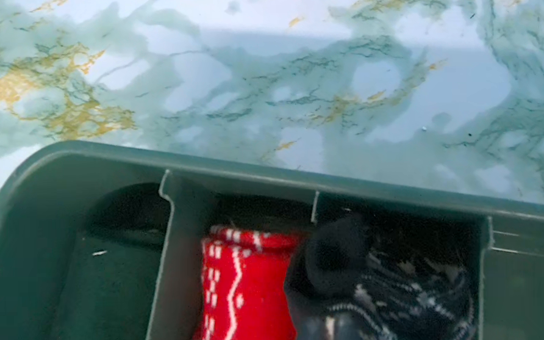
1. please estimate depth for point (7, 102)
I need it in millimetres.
290 mm
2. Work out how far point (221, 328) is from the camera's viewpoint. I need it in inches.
6.7 in
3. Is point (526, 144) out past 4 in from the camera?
yes
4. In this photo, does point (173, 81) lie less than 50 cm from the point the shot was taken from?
yes
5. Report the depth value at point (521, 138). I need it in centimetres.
20.3 cm
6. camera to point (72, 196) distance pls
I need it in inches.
7.6 in
